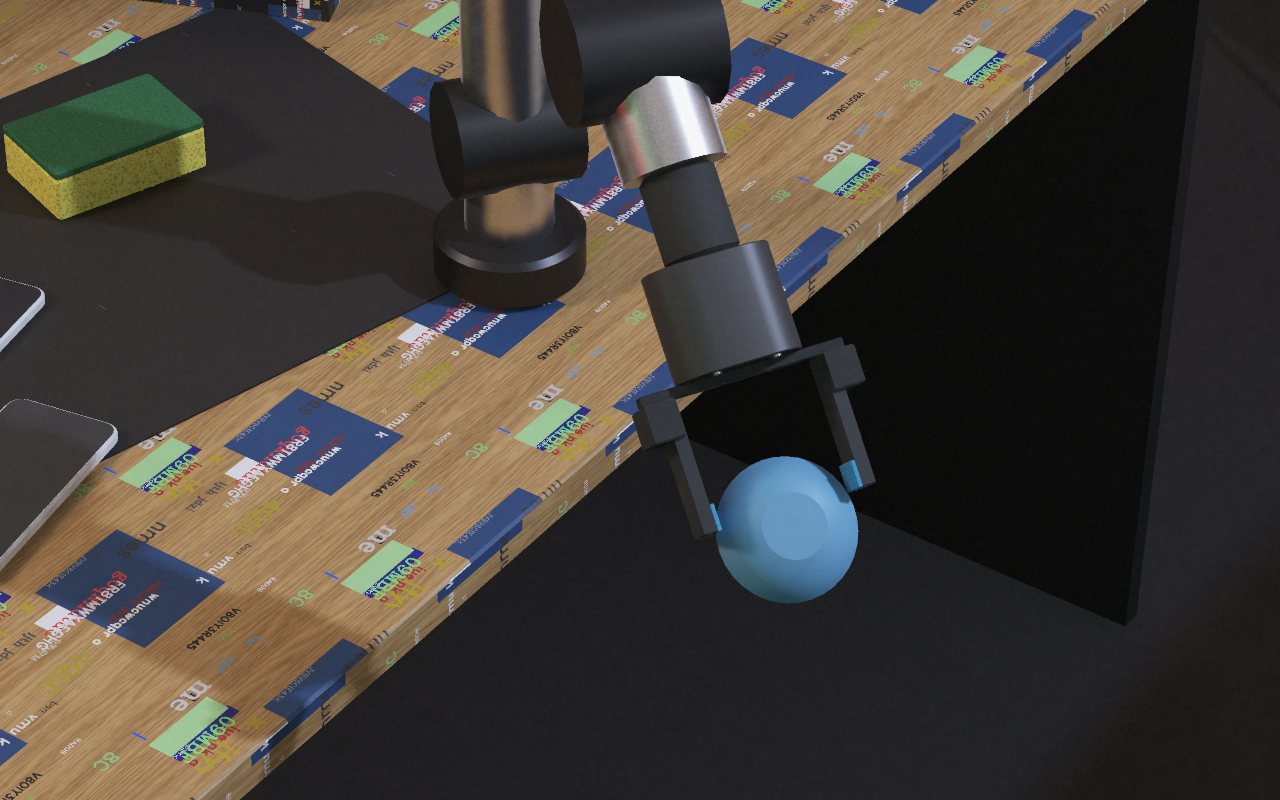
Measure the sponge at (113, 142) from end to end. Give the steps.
Real span ≈ 12.7 cm
Endpoints: (15, 178), (195, 114)
Span in pixels = √((195 - 15)² + (178 - 114)²) = 191 px
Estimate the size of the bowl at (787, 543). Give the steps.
Real span ≈ 7.7 cm
Endpoints: (787, 456), (787, 602)
Span in pixels = 602 - 456 = 146 px
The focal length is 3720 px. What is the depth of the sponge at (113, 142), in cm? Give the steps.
Depth = focal length · real span / span in pixels = 3720 · 12.7 / 191 = 247.4 cm
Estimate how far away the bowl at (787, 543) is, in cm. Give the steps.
Depth = focal length · real span / span in pixels = 3720 · 7.7 / 146 = 196.2 cm
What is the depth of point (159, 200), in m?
2.471
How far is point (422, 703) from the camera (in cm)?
309.0
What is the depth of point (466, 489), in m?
2.233
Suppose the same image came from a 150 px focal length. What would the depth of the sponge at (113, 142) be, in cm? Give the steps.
Depth = focal length · real span / span in pixels = 150 · 12.7 / 191 = 10.0 cm
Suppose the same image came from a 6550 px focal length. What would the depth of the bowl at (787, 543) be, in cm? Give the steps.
Depth = focal length · real span / span in pixels = 6550 · 7.7 / 146 = 345.4 cm
